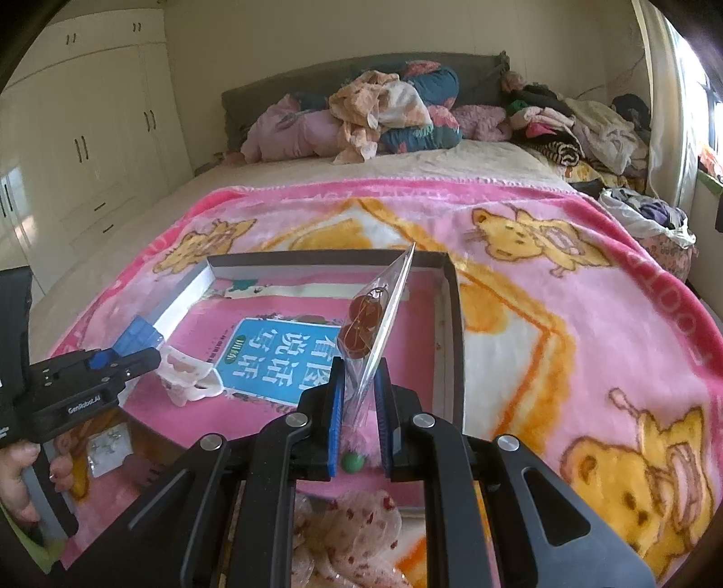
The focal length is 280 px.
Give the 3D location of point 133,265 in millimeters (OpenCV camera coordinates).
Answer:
(-474, -68, 438)

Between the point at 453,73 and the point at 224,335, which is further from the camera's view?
the point at 453,73

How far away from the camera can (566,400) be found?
14.9cm

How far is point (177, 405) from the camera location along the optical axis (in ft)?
0.622

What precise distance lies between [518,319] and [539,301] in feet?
0.138

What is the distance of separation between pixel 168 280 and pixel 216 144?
96.16 inches

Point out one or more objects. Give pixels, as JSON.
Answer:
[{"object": "green bead", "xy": [352, 462]}]

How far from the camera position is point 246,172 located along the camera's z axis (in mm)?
1124

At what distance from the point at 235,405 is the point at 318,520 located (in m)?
0.126

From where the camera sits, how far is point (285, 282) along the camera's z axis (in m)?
0.312

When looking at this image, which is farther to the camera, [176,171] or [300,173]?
[176,171]

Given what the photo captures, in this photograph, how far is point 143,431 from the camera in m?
0.138

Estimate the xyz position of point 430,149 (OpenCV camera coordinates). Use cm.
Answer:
(28.0, -57.6, 94.6)

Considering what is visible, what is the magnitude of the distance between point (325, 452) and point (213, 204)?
29.02 inches

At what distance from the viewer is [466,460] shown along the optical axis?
0.183ft

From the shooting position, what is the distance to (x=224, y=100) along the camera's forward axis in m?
1.654

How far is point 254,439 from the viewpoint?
0.069 meters

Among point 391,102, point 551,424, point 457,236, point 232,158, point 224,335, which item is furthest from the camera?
point 232,158
